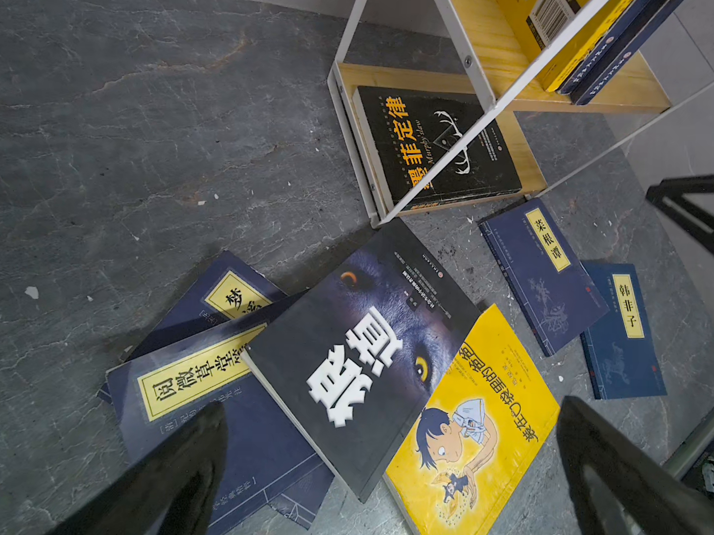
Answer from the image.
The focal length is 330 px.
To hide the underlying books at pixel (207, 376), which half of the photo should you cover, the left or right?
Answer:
left
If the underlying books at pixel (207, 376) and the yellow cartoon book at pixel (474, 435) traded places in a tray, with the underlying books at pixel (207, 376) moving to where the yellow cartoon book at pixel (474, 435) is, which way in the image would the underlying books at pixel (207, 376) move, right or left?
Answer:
right
